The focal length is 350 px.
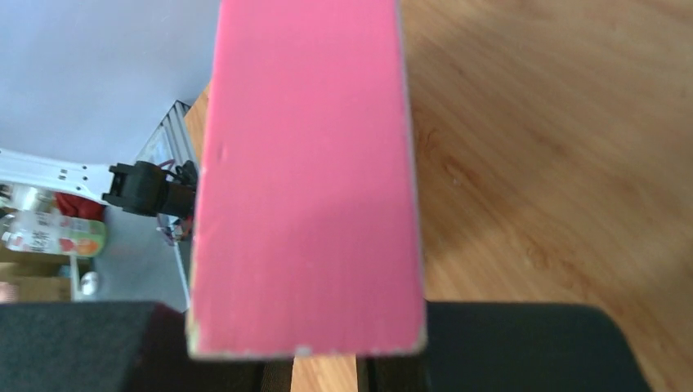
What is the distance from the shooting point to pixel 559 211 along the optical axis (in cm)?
32.0

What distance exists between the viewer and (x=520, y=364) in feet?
0.100

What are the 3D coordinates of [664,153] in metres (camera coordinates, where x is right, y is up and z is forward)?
(0.263, 0.033, 0.285)

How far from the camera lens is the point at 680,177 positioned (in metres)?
0.276

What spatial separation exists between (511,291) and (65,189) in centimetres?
62.7

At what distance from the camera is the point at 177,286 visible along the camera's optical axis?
25.76 inches

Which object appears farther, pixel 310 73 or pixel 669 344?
pixel 669 344

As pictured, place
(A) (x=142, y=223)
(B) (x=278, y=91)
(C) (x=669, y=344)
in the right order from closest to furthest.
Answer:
(B) (x=278, y=91) < (C) (x=669, y=344) < (A) (x=142, y=223)

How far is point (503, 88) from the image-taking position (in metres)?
0.376

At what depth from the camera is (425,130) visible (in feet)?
1.382

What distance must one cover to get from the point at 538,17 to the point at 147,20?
2.323 ft

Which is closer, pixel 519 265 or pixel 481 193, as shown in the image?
pixel 519 265

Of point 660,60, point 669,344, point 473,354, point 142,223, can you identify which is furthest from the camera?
point 142,223

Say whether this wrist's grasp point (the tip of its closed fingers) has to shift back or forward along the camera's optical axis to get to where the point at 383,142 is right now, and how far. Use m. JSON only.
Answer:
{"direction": "back", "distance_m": 0.089}

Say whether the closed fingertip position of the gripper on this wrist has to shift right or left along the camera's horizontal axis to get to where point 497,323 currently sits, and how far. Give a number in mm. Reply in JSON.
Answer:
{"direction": "right", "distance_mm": 20}

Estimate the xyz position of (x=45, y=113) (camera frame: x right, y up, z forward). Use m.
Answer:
(-0.635, 0.172, 0.740)

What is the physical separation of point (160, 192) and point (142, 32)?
0.357 meters

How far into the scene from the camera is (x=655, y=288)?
26.9cm

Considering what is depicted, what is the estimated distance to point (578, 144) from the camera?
12.69 inches

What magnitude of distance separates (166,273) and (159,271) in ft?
0.087

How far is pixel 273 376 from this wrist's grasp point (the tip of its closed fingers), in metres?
0.071

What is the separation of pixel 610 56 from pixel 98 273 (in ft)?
3.523

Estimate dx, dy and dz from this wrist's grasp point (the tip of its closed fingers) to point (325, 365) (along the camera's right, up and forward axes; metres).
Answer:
(-0.016, -0.189, 0.276)

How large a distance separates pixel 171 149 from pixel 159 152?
0.052 metres

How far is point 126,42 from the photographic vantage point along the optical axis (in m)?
0.715

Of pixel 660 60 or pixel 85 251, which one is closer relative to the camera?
pixel 660 60

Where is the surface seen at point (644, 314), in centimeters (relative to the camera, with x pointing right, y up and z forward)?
(23.4, -9.3, 27.0)
